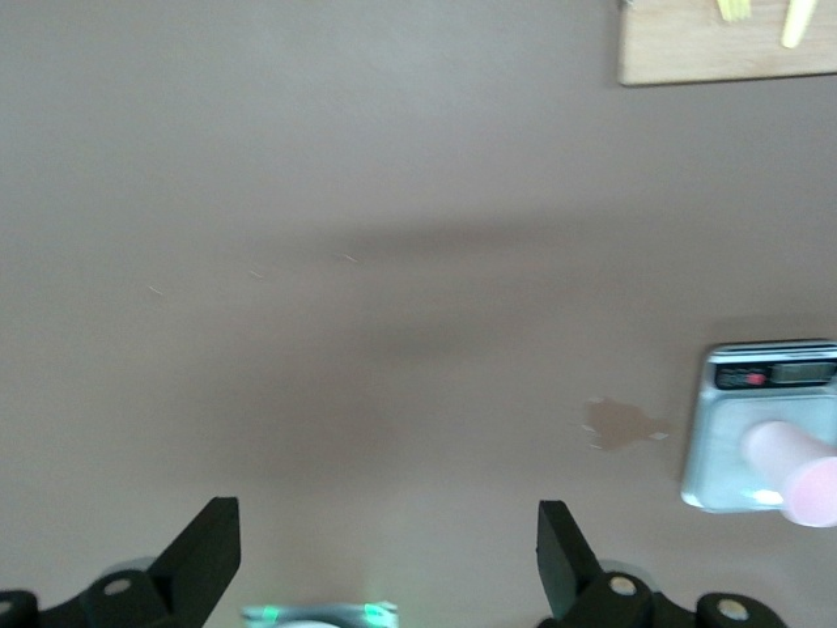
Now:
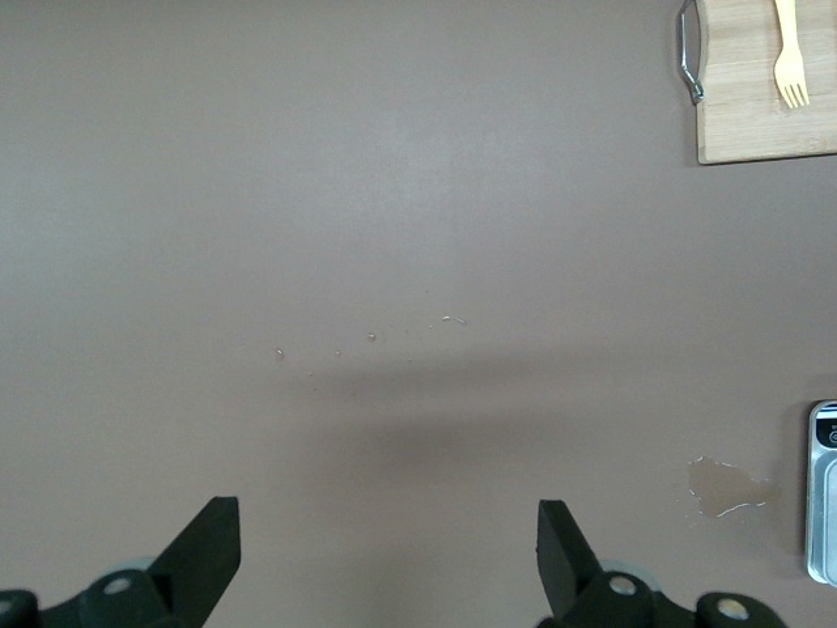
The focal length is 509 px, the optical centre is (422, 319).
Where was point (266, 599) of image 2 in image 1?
[172, 527]
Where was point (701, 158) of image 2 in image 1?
[622, 79]
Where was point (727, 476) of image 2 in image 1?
[622, 414]
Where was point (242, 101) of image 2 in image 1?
out of view
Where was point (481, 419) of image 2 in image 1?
[378, 359]
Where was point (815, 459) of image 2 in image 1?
[704, 400]
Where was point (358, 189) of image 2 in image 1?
[227, 104]
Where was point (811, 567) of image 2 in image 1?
[687, 493]
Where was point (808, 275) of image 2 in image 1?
[723, 216]
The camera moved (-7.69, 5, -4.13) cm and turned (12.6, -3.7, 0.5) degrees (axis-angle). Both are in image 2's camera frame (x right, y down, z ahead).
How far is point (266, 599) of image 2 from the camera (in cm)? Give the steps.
Match in image 1: (172, 527)
Lens distortion: small
Corrected for the turn = (172, 527) rotated by (-12.6, 3.7, -0.5) degrees = (186, 666)
Disparity in x = 186 - 266 = -80 px
Pixels from centre = 186 - 422 = -236 px
Depth = (focal length * move right - pixels from centre * move ahead) / disparity = (509 * (-7.69) - (-236) * (-4.13)) / (-80) = (-3914.21 - 974.68) / (-80) = -4888.89 / (-80) = 61.1 cm
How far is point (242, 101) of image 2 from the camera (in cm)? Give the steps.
Match in image 1: out of view, so can't triangulate
Estimated depth ≈ 51.8 cm
